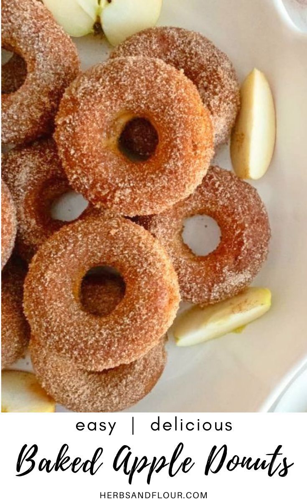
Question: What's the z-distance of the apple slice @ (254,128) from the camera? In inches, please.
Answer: 19.1 in

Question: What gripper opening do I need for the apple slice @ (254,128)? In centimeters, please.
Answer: 2.3 cm

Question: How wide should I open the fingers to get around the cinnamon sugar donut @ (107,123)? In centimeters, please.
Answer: 8.0 cm

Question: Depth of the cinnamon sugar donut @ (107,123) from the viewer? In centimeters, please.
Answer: 45.8 cm

